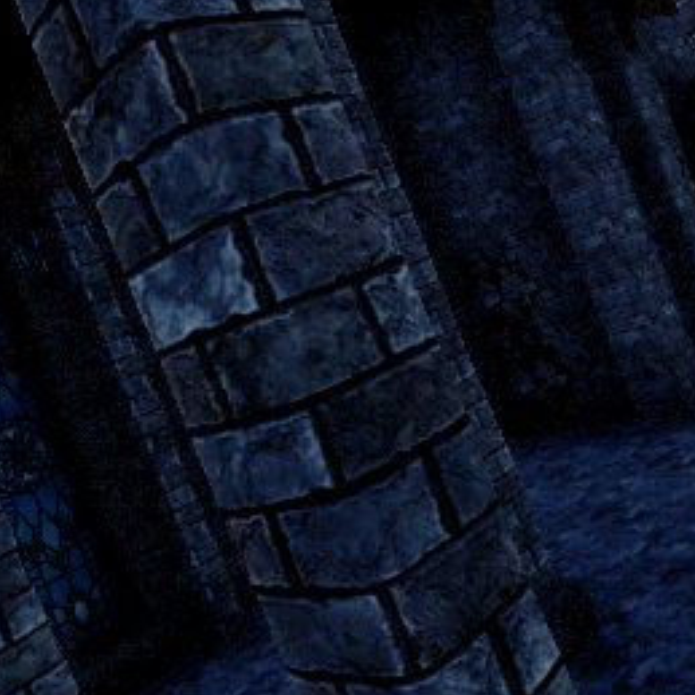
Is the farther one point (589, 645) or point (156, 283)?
point (589, 645)

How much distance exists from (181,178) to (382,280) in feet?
1.64

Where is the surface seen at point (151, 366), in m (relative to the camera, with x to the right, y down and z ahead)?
(-2.52, 0.23, 10.77)

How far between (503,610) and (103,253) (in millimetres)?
9507

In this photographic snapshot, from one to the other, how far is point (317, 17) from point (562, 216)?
7.02m

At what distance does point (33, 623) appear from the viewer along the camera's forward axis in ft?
13.8

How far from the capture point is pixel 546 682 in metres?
2.00

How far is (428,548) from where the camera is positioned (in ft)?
6.06

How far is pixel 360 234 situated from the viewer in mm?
1926

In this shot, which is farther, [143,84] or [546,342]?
[546,342]

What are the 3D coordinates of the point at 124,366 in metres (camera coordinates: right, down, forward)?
(-2.71, 0.22, 10.21)

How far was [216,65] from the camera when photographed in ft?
5.76

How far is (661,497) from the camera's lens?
31.9ft

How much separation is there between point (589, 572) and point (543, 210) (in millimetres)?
6523

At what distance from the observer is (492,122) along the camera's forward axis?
13464 mm

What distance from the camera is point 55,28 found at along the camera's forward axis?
74.3 inches

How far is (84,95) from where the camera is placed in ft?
6.19

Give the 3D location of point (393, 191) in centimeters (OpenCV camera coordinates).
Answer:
(34, -125, 688)

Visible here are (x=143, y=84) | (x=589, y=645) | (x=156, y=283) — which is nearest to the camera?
(x=143, y=84)

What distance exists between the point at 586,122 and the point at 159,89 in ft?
38.1

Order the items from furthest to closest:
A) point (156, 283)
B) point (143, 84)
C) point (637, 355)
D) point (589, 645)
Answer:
1. point (637, 355)
2. point (589, 645)
3. point (156, 283)
4. point (143, 84)

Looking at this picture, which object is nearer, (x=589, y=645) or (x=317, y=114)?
(x=317, y=114)

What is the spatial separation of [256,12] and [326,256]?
0.56m
